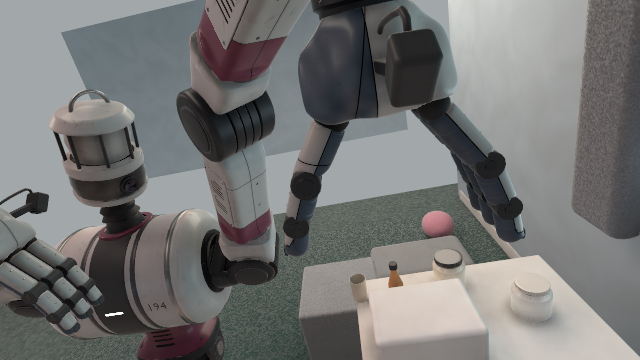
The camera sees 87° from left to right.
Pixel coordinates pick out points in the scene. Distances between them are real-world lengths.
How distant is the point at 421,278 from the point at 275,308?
145.9 cm

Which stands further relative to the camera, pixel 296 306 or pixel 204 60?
pixel 296 306

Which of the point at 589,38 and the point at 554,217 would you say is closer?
the point at 589,38

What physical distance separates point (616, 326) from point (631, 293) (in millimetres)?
227

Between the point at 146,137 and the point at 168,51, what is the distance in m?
1.606

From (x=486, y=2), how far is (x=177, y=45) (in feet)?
16.121

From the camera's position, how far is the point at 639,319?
135.3 centimetres

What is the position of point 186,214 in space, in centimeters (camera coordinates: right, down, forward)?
(-26.7, 6.9, 67.1)

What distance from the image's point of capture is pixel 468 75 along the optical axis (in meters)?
2.633

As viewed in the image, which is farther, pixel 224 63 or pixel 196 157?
pixel 196 157

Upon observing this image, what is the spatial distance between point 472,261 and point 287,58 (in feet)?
14.497

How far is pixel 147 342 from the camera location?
751 mm

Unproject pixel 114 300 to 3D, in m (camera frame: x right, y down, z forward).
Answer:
(-0.368, 0.216, 0.602)

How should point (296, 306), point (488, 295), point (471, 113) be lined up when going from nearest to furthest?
point (488, 295) → point (296, 306) → point (471, 113)

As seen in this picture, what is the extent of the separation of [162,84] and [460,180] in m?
5.042

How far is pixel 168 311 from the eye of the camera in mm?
611

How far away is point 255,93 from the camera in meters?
0.381

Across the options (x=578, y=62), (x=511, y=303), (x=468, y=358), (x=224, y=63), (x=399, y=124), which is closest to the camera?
(x=224, y=63)

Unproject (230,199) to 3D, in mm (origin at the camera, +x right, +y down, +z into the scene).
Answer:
(-133, 29, 499)

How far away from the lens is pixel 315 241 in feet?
10.393

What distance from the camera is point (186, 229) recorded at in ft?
2.087

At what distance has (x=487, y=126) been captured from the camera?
2453 millimetres

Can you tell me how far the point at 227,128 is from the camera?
0.393 metres
